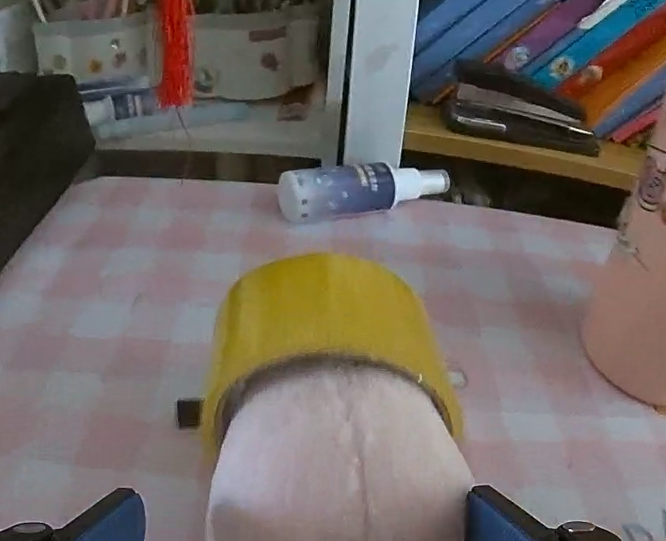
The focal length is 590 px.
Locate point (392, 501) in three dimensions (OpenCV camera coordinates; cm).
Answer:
(1.5, 5.5, 13.6)

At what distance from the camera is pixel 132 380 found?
0.255 meters

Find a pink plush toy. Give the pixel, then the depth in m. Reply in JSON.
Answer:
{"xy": [336, 481], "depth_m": 0.139}

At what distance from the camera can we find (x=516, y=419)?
255 millimetres

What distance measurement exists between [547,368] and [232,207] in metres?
0.224

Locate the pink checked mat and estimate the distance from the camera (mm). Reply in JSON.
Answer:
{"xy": [114, 361], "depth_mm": 263}

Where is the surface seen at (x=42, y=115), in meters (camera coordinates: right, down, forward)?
(-0.205, -0.117, 0.382)

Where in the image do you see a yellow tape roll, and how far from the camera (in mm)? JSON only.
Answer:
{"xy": [320, 314], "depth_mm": 172}

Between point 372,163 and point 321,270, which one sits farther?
point 372,163

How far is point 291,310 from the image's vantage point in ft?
0.575

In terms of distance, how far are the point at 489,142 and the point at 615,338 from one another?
203mm

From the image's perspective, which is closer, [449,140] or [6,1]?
[449,140]

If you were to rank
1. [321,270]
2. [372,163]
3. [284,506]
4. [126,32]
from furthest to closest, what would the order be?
[126,32], [372,163], [321,270], [284,506]

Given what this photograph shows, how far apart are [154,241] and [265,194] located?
0.092 meters

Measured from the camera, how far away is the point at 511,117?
1.423 ft

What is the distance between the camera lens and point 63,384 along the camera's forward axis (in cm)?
24.8

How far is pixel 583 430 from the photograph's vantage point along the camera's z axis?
0.253 meters

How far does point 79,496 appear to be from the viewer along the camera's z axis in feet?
0.658

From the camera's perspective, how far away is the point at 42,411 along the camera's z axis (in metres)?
0.234

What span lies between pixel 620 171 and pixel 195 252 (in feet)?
1.099
